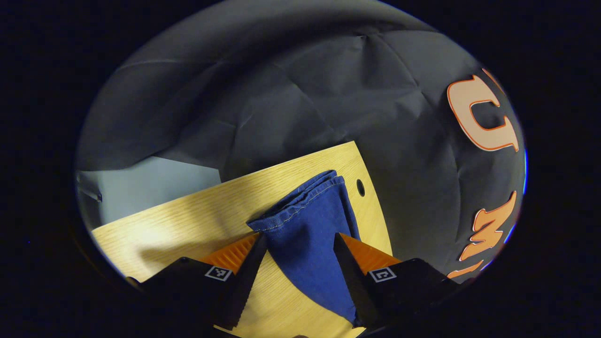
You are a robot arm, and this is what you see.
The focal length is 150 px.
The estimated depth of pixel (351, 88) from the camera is forty centimetres.
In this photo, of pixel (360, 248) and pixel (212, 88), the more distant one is pixel (212, 88).
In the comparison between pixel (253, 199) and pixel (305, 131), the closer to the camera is pixel (253, 199).
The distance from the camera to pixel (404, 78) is twenty-nine centimetres.
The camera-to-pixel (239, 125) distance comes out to fifty-seven centimetres.
